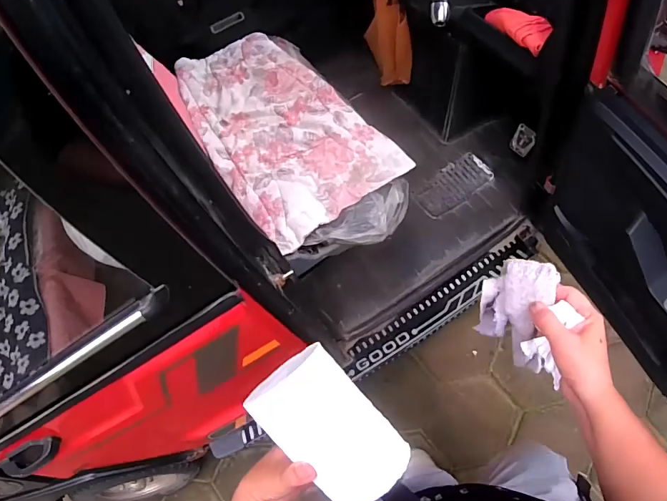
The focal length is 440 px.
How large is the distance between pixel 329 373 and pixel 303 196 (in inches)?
21.97

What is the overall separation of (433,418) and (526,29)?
3.519 ft

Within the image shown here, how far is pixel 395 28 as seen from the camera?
100.4 centimetres

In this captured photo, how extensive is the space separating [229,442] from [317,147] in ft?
2.395

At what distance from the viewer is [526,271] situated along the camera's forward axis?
41.7 centimetres

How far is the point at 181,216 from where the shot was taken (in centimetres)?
40.9

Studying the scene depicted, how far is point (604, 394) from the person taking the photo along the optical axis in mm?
326

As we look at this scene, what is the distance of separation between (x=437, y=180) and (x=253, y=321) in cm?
77.3

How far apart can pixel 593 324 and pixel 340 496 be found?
275mm

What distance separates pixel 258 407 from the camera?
350mm

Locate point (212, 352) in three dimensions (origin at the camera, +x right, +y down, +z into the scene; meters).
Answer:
(-0.178, 0.151, 0.616)

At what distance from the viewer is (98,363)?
0.535m

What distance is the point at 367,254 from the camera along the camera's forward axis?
1.157 metres

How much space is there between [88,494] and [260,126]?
1.120 metres

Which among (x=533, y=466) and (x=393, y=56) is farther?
(x=393, y=56)

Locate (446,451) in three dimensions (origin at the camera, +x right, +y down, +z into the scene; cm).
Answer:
(31.3, 59.5, 115.8)

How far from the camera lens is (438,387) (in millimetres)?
1254

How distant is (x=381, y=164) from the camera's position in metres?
0.867

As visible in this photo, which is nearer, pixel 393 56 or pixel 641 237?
pixel 641 237

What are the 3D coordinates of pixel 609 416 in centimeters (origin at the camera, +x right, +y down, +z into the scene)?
(23.8, 15.6, 31.5)
